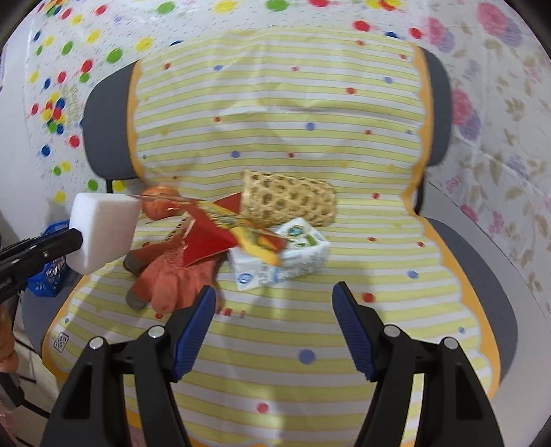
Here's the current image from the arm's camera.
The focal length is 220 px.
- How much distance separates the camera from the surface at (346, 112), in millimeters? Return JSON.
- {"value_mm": 317}
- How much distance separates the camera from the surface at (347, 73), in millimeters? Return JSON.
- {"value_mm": 293}
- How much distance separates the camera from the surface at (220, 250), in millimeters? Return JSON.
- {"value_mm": 223}
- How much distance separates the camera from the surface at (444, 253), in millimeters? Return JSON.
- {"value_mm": 256}
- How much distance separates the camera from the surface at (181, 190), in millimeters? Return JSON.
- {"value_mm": 414}
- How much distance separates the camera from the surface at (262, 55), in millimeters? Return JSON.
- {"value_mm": 287}
